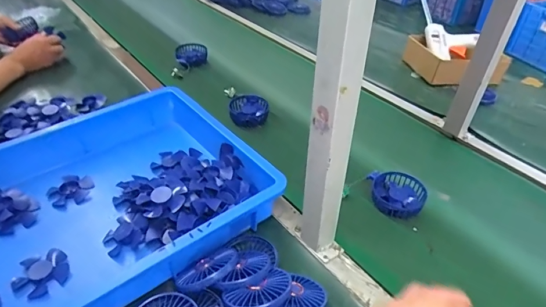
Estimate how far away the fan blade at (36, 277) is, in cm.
52.5
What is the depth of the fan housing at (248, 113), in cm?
86.6
